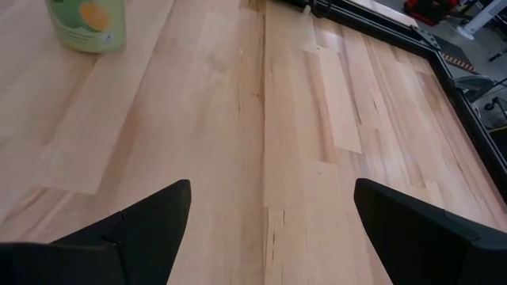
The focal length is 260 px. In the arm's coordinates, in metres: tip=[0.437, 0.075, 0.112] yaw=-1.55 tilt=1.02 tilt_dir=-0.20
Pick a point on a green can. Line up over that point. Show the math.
Green can: at (89, 20)
Spot straight below the gripper: (213, 252)
Error right in the image ≈ -0.143 m
Error up in the image ≈ 0.179 m
Image right, in the arm's axes = (cos(yaw), sin(yaw)) = (cos(-1.55), sin(-1.55)) = (0.021, -1.000)
Image up, in the arm's axes = (-sin(yaw), cos(yaw)) = (1.000, 0.021)
Move = error right · image right + error up · image up = -0.143 · (0.021, -1.000) + 0.179 · (1.000, 0.021) = (0.176, 0.147) m
Target = tip + move = (0.437, 0.075) + (0.176, 0.147) = (0.613, 0.222) m
Length of the move = √(0.176² + 0.147²) = 0.229 m
Lined up before the move (within 0.02 m)? 0.229 ≥ 0.02, so no
